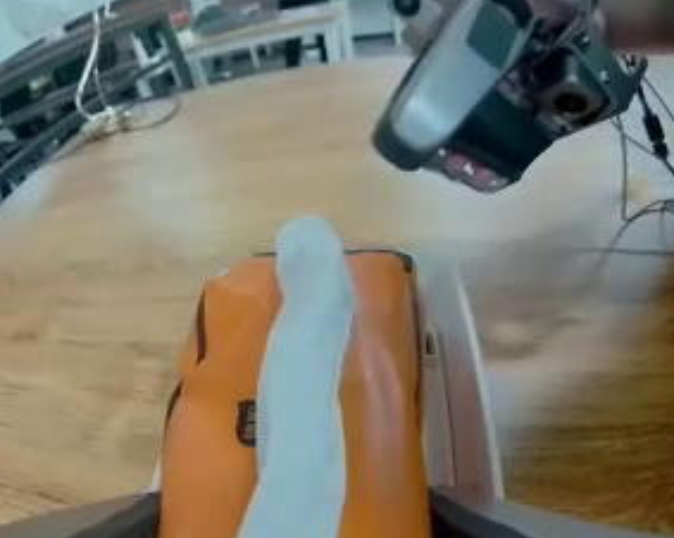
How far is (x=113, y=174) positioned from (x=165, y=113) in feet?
0.903

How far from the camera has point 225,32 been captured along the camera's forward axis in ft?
5.808

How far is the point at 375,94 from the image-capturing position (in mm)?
582

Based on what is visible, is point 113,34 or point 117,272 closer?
point 117,272

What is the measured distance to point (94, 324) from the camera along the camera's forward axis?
0.260 meters

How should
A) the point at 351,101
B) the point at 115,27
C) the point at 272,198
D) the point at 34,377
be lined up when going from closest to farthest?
the point at 34,377, the point at 272,198, the point at 351,101, the point at 115,27

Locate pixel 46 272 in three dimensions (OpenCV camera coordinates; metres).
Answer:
(-0.324, -0.004, 0.327)

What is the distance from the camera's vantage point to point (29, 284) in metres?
0.316

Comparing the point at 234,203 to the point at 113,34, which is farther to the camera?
the point at 113,34

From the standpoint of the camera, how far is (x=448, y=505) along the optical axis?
9.0 cm

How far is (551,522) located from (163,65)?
1767 mm

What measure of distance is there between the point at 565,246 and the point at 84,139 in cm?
90.7

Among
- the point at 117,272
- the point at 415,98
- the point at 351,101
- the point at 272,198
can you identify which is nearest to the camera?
the point at 415,98

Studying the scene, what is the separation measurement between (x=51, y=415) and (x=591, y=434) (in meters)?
0.352

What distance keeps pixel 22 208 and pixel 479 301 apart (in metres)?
0.684

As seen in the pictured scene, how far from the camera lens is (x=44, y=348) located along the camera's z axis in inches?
9.62

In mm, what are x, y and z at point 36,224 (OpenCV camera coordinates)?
(-432, -77, 419)

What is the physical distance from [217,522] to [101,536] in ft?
0.101

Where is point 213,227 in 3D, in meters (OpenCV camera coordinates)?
(-0.122, -0.043, 0.344)

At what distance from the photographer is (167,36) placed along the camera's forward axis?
140.3 cm

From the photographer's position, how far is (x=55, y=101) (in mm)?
1688

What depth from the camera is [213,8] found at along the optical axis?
11.339 feet

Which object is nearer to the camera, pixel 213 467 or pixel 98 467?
pixel 213 467
